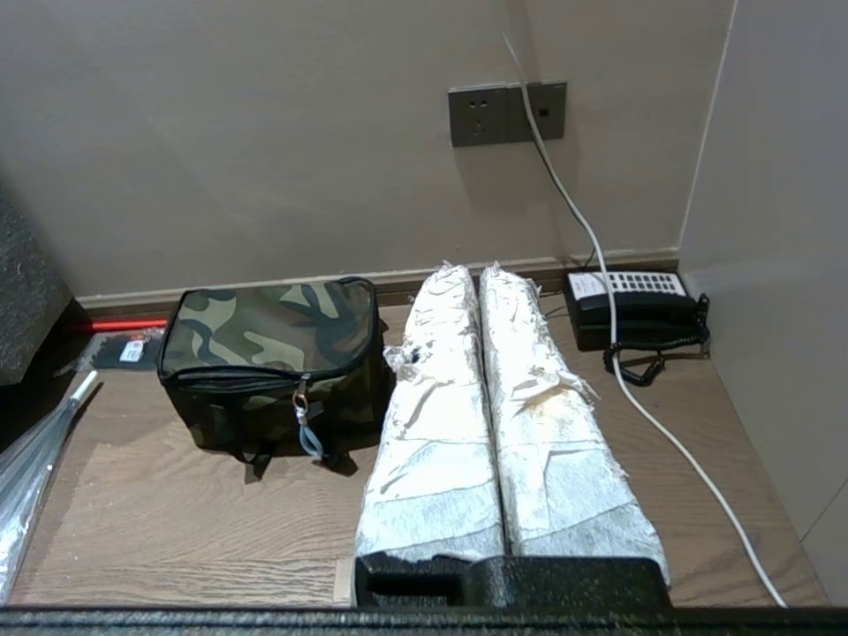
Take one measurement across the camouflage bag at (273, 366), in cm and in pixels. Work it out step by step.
Physical size ≈ 26.3 cm
Edge pixels: (268, 286), (280, 453)
Apparent size = √((280 − 268)² + (453 − 286)²) = 167 px
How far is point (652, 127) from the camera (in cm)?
88.5
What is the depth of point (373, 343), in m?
0.837
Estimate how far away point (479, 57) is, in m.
0.809
